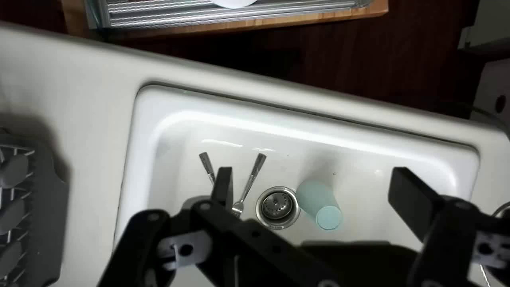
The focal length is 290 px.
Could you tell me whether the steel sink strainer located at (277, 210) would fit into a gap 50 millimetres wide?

no

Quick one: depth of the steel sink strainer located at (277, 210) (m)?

The camera is 0.766 metres from the steel sink strainer located at (277, 210).

